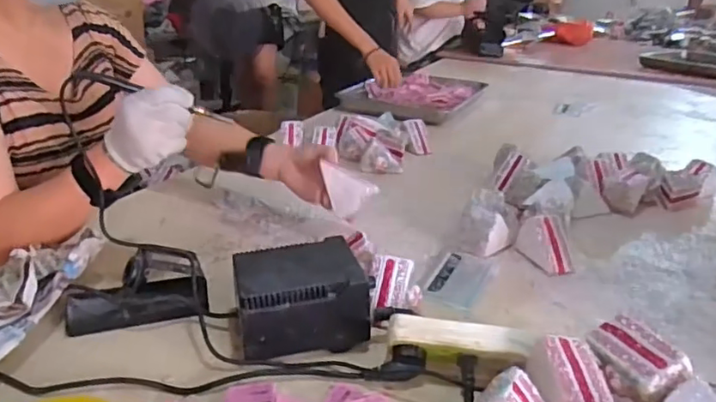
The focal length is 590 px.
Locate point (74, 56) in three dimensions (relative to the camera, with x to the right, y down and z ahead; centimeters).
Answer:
(-48.3, -24.7, 96.5)

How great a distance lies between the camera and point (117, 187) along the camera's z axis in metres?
0.790

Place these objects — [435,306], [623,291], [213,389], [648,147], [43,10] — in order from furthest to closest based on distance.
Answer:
[648,147] → [43,10] → [623,291] → [435,306] → [213,389]

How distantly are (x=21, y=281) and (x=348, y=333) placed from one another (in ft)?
1.266

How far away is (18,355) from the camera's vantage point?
625mm

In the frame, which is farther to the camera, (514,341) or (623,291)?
(623,291)

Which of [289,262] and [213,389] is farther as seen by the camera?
[289,262]

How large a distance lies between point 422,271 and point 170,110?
416 millimetres

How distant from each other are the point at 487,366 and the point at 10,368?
1.646 ft

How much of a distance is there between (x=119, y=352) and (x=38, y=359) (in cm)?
8.6

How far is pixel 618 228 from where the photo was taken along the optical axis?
106.3 cm

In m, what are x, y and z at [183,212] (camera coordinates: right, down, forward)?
(-0.308, 0.020, 1.017)

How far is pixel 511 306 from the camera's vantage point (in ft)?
2.558

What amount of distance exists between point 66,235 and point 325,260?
392 millimetres

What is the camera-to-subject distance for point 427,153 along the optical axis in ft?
4.524

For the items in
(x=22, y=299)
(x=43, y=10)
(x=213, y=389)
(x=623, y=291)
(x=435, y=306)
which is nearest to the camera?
(x=213, y=389)

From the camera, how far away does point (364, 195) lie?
86.1 cm

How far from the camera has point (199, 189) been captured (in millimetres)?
1115

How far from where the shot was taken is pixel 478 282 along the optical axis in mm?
829

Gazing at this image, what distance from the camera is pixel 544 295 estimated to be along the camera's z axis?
2.664ft

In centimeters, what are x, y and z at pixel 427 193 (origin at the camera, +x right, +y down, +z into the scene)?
(14.5, -1.7, 124.7)

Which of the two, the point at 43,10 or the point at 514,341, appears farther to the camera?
the point at 43,10

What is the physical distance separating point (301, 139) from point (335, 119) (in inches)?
5.98
